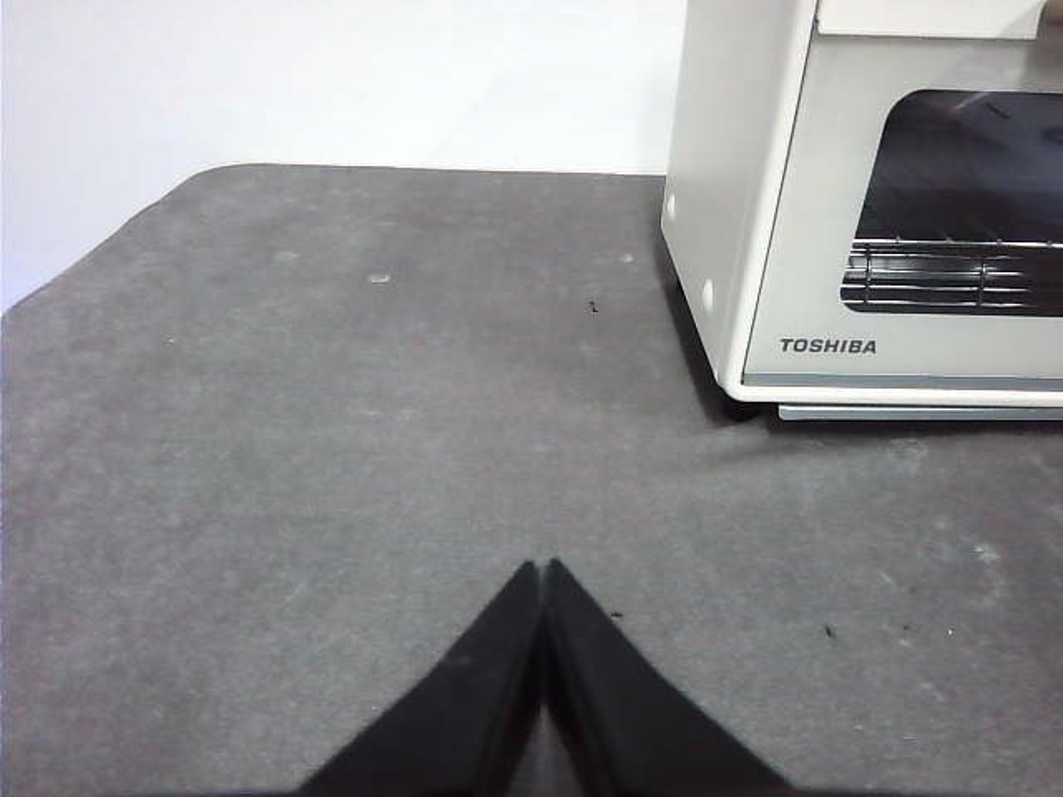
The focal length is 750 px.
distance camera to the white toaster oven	29.8 cm
